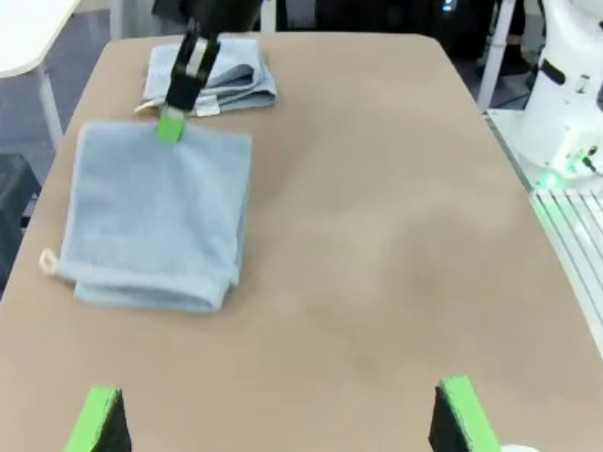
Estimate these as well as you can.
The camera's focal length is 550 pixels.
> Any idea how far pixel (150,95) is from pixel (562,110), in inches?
25.9 inches.
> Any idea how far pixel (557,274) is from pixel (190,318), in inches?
15.4 inches.
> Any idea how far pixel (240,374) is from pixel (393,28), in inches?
69.5 inches.
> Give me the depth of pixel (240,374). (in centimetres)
46.6 centimetres.
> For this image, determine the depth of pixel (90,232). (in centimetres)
52.2 centimetres.
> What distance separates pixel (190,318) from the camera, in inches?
19.9 inches.
